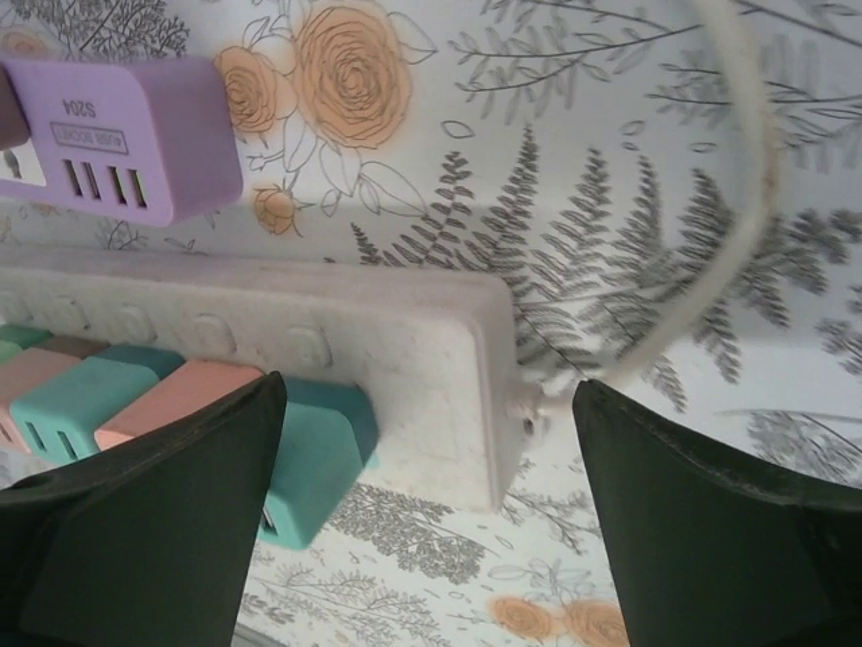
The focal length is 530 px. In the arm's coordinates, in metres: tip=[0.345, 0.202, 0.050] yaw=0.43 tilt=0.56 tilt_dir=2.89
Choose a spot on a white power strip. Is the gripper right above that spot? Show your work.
White power strip: at (423, 337)
Where the gripper would land: (431, 383)
Gap right in the image ≈ -0.002 m
Gap up in the image ≈ 0.014 m
Image right, in the arm's axes = (cos(yaw), sin(yaw)) = (cos(0.43), sin(0.43)) = (0.909, 0.417)
Image up, in the arm's axes = (-sin(yaw), cos(yaw)) = (-0.417, 0.909)
Move = gap right × image right + gap up × image up = -0.002 × (0.909, 0.417) + 0.014 × (-0.417, 0.909) = (-0.008, 0.012) m
Target = tip + move = (0.345, 0.202) + (-0.008, 0.012) = (0.337, 0.214) m
Length of the move = √((-0.008)² + 0.012²) = 0.014 m
Lined up (within 0.02 m)? 0.014 < 0.02, so yes
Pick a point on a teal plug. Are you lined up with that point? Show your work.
Teal plug: at (58, 417)
Where the gripper would land: (431, 383)
Gap right in the image ≈ -0.116 m
Gap up in the image ≈ -0.024 m
Image right, in the arm's axes = (cos(yaw), sin(yaw)) = (cos(0.43), sin(0.43)) = (0.909, 0.417)
Image up, in the arm's axes = (-sin(yaw), cos(yaw)) = (-0.417, 0.909)
Move = gap right × image right + gap up × image up = -0.116 × (0.909, 0.417) + (-0.024) × (-0.417, 0.909) = (-0.095, -0.070) m
Target = tip + move = (0.345, 0.202) + (-0.095, -0.070) = (0.250, 0.132) m
Length of the move = √((-0.095)² + (-0.070)²) = 0.118 m
Lined up (within 0.02 m)? 0.118 ≥ 0.02, so no
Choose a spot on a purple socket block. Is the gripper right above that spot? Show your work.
Purple socket block: at (132, 140)
Where the gripper would land: (431, 383)
Gap right in the image ≈ -0.101 m
Gap up in the image ≈ 0.058 m
Image right, in the arm's axes = (cos(yaw), sin(yaw)) = (cos(0.43), sin(0.43)) = (0.909, 0.417)
Image up, in the arm's axes = (-sin(yaw), cos(yaw)) = (-0.417, 0.909)
Move = gap right × image right + gap up × image up = -0.101 × (0.909, 0.417) + 0.058 × (-0.417, 0.909) = (-0.116, 0.011) m
Target = tip + move = (0.345, 0.202) + (-0.116, 0.011) = (0.229, 0.213) m
Length of the move = √((-0.116)² + 0.011²) = 0.117 m
Lined up (within 0.02 m)? 0.117 ≥ 0.02, so no
